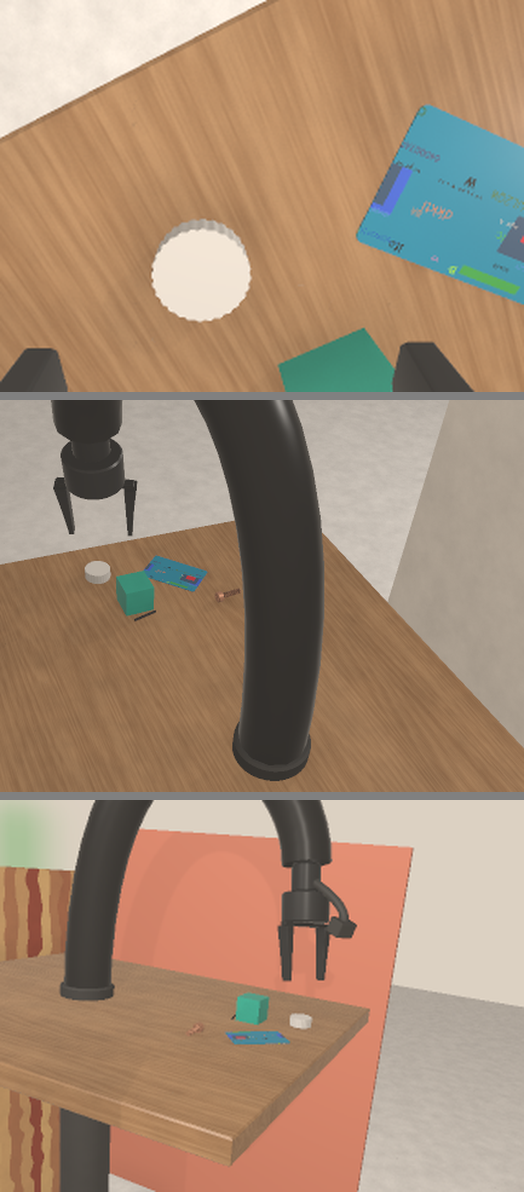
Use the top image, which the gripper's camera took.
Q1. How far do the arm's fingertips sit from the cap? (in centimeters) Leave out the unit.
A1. 6.2

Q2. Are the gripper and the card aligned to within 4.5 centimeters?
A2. no

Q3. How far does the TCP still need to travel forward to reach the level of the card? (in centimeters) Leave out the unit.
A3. 8.1

